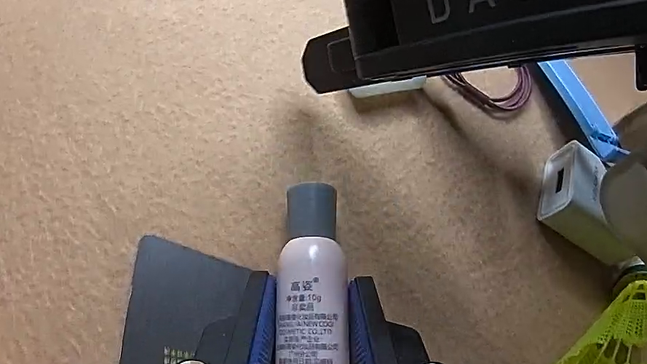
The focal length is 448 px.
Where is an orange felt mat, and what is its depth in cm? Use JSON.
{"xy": [91, 80], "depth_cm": 14.3}
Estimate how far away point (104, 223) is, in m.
0.126
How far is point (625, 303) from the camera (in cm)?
14.3
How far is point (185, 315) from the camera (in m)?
0.121
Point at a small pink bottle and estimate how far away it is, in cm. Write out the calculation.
Location: (312, 346)
Endpoints: (276, 309), (348, 310)
Size in pixels = √((348 − 276)² + (310 − 309)²) = 72 px
Actual size ≈ 1.9 cm
Distance = focal length × actual size / size in pixels = 448 × 1.9 / 72 = 11.8 cm
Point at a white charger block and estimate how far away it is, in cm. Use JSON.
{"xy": [574, 200], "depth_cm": 15.0}
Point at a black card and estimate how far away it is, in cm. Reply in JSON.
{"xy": [178, 313], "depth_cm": 12.1}
